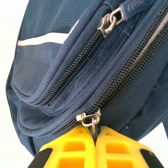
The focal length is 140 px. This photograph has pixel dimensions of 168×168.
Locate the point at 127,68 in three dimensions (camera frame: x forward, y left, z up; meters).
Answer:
(0.080, -0.026, 0.009)

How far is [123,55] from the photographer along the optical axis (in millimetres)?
79

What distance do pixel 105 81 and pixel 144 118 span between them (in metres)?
0.065

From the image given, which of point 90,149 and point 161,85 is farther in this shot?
point 161,85

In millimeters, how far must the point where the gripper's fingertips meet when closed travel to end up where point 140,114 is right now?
49

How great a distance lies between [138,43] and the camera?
0.076m

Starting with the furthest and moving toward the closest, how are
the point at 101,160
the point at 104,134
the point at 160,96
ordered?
the point at 160,96 → the point at 104,134 → the point at 101,160

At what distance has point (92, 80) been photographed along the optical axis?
0.086 m

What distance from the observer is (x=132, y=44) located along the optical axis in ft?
0.256

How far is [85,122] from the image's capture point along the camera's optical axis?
0.085m

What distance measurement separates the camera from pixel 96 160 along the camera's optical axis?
56 millimetres

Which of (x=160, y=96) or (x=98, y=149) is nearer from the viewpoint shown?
(x=98, y=149)

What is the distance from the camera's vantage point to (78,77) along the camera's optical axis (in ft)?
0.296

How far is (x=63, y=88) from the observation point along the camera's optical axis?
3.69 inches

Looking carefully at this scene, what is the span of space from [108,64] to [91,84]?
0.052 feet

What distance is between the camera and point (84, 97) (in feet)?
0.278

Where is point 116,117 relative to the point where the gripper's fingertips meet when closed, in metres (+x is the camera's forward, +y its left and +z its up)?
(0.008, -0.016, 0.008)

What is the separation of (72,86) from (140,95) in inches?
1.99

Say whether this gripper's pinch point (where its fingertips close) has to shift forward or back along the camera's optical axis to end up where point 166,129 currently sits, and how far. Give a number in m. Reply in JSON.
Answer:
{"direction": "forward", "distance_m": 0.085}

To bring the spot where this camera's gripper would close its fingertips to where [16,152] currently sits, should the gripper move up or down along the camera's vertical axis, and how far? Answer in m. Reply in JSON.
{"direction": "down", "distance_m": 0.135}

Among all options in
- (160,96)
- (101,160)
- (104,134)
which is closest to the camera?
(101,160)

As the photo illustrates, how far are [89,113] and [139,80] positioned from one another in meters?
0.043

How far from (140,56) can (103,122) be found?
54mm

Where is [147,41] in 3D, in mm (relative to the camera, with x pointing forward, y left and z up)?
(77, -37, 25)

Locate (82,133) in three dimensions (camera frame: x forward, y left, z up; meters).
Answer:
(0.079, 0.001, -0.028)

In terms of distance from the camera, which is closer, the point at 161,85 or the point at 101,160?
the point at 101,160
